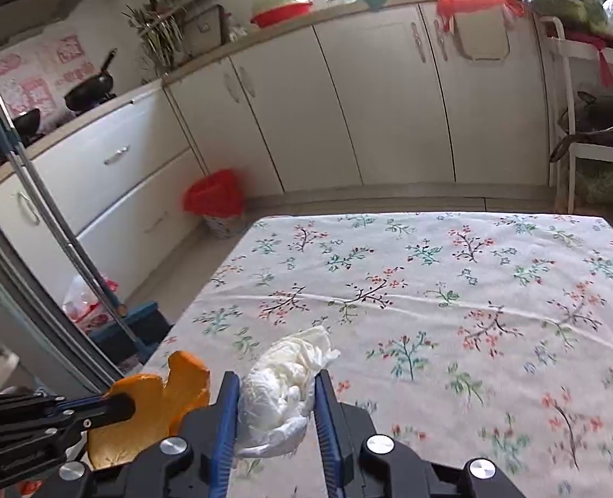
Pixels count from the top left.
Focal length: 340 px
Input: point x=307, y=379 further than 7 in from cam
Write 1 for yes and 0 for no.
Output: 0
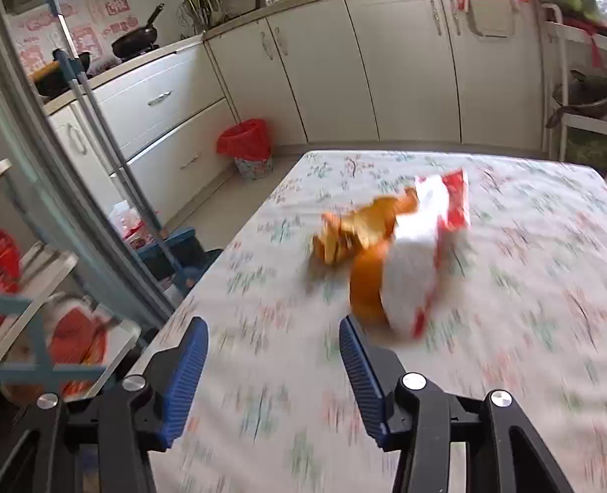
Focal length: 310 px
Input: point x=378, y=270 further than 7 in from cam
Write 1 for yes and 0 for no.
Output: 1
